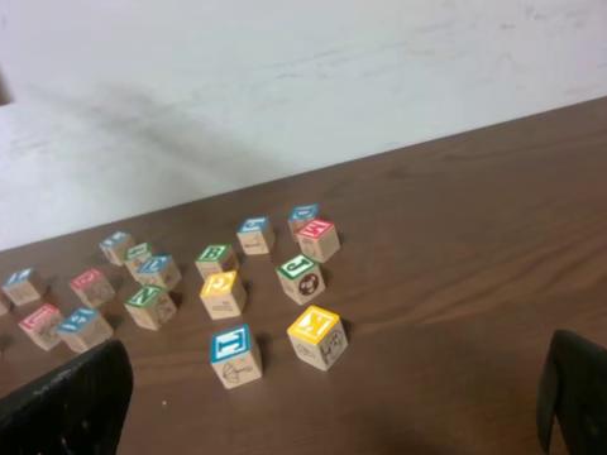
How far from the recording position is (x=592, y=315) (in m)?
0.274

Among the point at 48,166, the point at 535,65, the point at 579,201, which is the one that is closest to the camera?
the point at 579,201

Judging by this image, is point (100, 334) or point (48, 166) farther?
point (48, 166)

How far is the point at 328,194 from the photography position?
0.545m

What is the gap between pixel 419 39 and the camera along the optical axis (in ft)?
1.779

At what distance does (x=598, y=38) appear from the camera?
54.7 cm

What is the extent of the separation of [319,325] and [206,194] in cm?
40.2

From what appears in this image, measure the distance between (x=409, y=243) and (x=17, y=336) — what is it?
429 millimetres

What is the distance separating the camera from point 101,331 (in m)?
0.402

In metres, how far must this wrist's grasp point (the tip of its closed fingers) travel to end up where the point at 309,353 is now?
0.214

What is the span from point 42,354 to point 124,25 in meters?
0.396

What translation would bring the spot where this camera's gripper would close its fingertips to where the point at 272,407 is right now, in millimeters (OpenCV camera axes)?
(-27, 92, 194)

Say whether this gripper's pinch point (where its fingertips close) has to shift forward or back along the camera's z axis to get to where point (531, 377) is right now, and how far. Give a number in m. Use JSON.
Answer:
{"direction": "forward", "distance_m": 0.154}

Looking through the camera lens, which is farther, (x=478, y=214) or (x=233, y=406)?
(x=478, y=214)

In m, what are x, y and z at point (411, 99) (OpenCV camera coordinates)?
(0.156, -0.185, 0.580)

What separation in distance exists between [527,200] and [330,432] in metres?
0.307

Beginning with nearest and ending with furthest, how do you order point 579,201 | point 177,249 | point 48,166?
point 579,201
point 177,249
point 48,166

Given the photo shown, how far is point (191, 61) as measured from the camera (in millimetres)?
550

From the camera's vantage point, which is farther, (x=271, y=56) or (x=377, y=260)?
(x=271, y=56)

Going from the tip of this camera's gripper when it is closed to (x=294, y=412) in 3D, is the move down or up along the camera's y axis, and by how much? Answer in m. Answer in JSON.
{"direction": "down", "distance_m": 0.092}

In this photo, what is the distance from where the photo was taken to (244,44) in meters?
0.541

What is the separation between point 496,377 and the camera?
257 millimetres

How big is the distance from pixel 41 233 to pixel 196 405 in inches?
20.12

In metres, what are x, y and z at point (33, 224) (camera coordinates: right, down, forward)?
(-0.422, -0.005, 0.667)

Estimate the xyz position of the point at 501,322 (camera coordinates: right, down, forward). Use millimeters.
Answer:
(145, 70, 291)

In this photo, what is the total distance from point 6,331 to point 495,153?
24.21 inches

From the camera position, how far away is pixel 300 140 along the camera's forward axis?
607 mm
